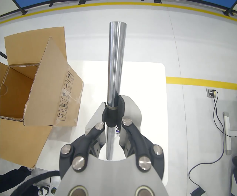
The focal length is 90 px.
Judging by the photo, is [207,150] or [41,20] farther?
[41,20]

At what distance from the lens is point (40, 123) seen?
21.5 cm

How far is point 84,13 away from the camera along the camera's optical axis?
1.62 m

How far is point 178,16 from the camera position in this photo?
1.46 m

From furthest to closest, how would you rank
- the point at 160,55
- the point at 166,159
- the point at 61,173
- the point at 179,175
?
the point at 160,55, the point at 179,175, the point at 166,159, the point at 61,173

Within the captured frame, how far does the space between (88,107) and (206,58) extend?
1.76 meters

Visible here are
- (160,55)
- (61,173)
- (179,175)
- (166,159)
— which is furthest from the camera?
(160,55)

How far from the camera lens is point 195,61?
118.8 centimetres

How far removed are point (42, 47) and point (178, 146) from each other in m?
1.31

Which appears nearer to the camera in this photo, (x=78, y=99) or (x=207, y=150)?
(x=78, y=99)

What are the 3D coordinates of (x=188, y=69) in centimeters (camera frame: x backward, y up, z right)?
(-116.0, 38.2, 98.7)

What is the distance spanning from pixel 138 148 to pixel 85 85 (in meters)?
0.47

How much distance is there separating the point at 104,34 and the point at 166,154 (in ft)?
5.56

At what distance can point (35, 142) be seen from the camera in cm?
24.7

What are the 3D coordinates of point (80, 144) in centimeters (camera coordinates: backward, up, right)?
(-6.7, -3.6, -2.7)

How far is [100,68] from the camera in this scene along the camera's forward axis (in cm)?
50.3

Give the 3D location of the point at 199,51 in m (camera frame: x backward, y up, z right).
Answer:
(-1.232, 0.699, 1.259)

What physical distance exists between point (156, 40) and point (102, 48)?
0.84 m

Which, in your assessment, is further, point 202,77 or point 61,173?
point 202,77

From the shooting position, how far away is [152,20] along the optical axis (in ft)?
4.77

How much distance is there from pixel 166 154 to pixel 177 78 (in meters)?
1.07

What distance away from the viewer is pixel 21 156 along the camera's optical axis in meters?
0.22

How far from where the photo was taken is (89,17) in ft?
5.14
